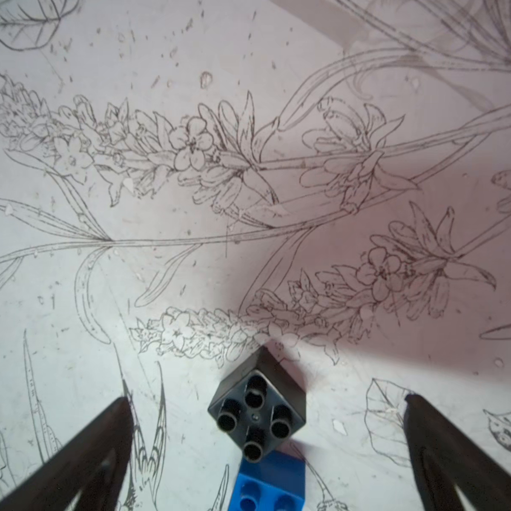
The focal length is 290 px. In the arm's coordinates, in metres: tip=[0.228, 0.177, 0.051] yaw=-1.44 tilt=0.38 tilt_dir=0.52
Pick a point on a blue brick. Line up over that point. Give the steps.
Blue brick: pixel (271, 486)
Going straight down, the gripper lands at: (283, 351)
Gap right in the image ≈ -0.003 m
Gap up in the image ≈ -0.052 m
Image right, in the arm's axes = (cos(yaw), sin(yaw)) = (cos(-1.44), sin(-1.44)) = (0.130, -0.991)
Image up, in the arm's axes = (-sin(yaw), cos(yaw)) = (0.991, 0.130)
Move = gap right × image right + gap up × image up = -0.003 × (0.130, -0.991) + (-0.052) × (0.991, 0.130) = (-0.052, -0.004) m
New position = tip + move = (0.228, 0.177) + (-0.052, -0.004) = (0.176, 0.173) m
Length of the move = √((-0.052)² + (-0.004)²) = 0.052 m
Already lined up (within 0.02 m)? 0.052 ≥ 0.02, so no
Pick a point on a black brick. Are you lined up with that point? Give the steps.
Black brick: pixel (257, 416)
Going straight down, the gripper lands at: (283, 351)
Gap right in the image ≈ -0.009 m
Gap up in the image ≈ -0.019 m
Image right, in the arm's axes = (cos(yaw), sin(yaw)) = (cos(-1.44), sin(-1.44)) = (0.130, -0.991)
Image up, in the arm's axes = (-sin(yaw), cos(yaw)) = (0.991, 0.130)
Move = gap right × image right + gap up × image up = -0.009 × (0.130, -0.991) + (-0.019) × (0.991, 0.130) = (-0.020, 0.006) m
New position = tip + move = (0.228, 0.177) + (-0.020, 0.006) = (0.208, 0.183) m
Length of the move = √((-0.020)² + 0.006²) = 0.021 m
Lined up (within 0.02 m)? 0.021 ≥ 0.02, so no
